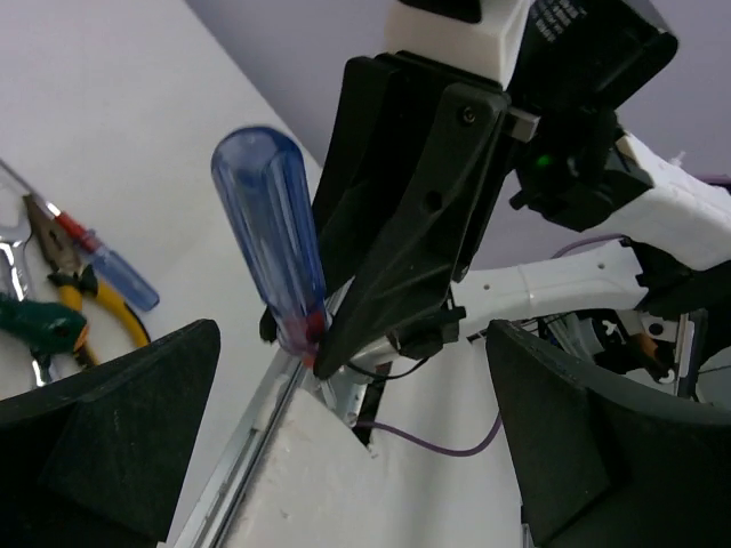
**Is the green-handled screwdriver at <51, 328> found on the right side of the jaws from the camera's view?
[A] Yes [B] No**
[B]

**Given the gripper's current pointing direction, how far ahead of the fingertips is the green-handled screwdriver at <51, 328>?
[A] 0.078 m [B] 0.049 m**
[A]

